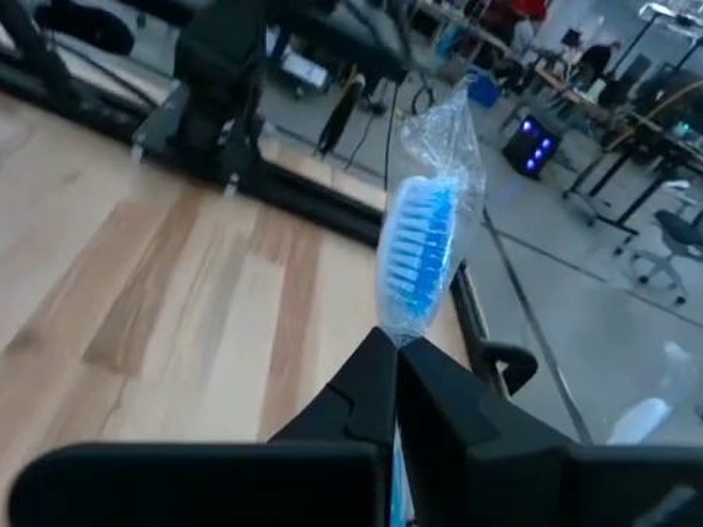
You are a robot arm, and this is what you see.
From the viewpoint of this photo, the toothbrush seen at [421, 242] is 0.10 m away.
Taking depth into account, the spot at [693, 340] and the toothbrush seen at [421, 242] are 4.34 m apart.
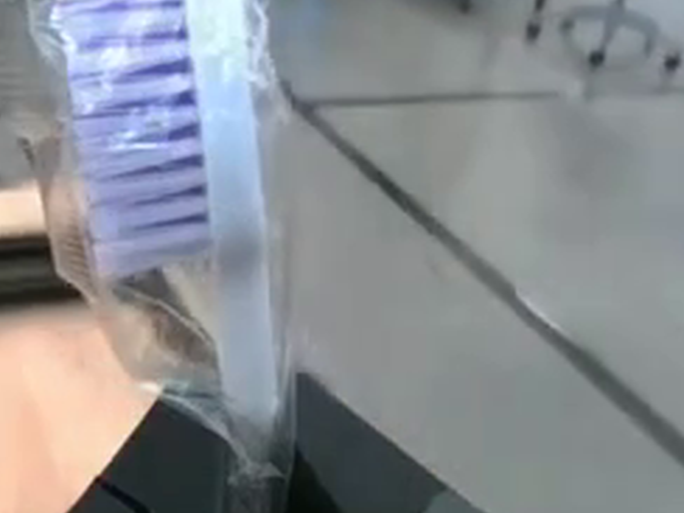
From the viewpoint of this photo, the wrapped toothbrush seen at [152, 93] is 0.08 m away.
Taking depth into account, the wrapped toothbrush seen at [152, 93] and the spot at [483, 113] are 3.68 m apart.
